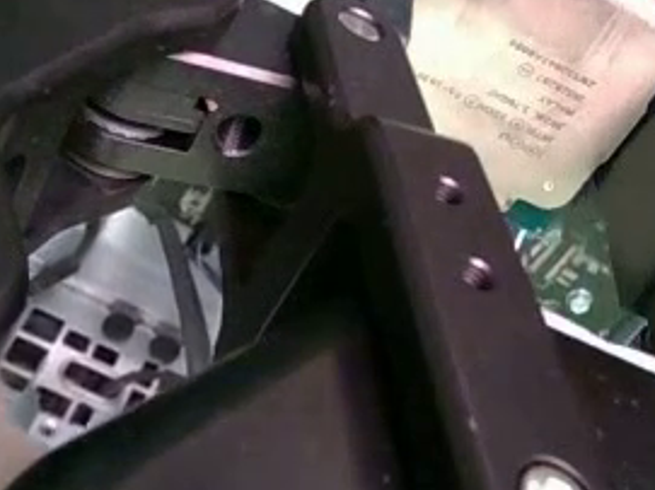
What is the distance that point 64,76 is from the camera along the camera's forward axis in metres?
0.087

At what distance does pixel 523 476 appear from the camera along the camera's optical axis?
0.065m

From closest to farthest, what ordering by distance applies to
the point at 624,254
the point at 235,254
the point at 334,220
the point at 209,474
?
the point at 209,474
the point at 334,220
the point at 235,254
the point at 624,254

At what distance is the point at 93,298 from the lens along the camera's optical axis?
0.338 metres

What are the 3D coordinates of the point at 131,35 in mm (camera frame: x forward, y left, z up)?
(95, 19, 21)

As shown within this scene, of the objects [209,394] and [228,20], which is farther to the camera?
[228,20]

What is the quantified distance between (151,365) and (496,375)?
276 millimetres

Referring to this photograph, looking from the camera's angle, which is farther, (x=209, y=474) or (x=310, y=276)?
(x=310, y=276)

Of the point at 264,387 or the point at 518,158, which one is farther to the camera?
the point at 518,158

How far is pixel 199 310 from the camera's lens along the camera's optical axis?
26.4cm

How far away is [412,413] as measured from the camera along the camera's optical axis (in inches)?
2.84

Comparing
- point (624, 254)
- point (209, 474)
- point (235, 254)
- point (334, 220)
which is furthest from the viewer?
point (624, 254)

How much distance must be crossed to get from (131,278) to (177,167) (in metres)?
0.226

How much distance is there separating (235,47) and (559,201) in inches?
2.95

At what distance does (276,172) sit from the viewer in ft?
0.372

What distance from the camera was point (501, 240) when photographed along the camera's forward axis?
86mm

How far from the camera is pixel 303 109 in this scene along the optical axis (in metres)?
0.108

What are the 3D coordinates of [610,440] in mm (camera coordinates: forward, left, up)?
(83, -24, -17)

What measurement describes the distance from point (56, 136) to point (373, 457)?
0.046 m

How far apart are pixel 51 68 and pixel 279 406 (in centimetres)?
3.7

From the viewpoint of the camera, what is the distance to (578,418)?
0.072 metres

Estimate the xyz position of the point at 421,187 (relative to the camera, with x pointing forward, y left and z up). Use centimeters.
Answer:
(8.6, -0.8, 0.5)

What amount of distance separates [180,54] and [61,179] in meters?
0.018
